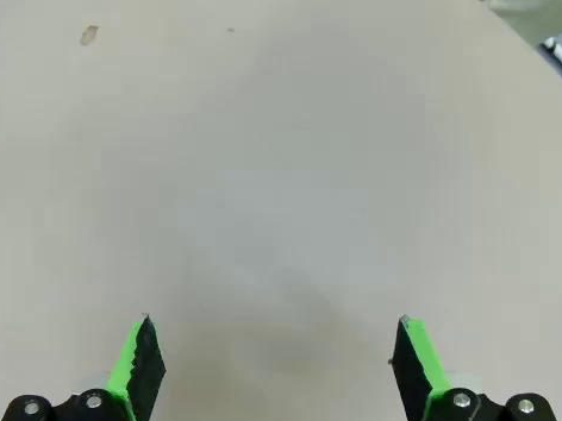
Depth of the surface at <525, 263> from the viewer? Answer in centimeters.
Estimated at 28.1 centimeters.
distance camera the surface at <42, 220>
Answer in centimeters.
About 23.4 centimeters.
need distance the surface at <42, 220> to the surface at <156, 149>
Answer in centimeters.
My estimate is 8.4 centimeters.
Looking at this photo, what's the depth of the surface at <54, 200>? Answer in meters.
It's 0.237 meters away.
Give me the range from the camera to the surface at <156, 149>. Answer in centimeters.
About 25.1 centimeters from the camera.
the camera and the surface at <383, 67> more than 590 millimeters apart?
no
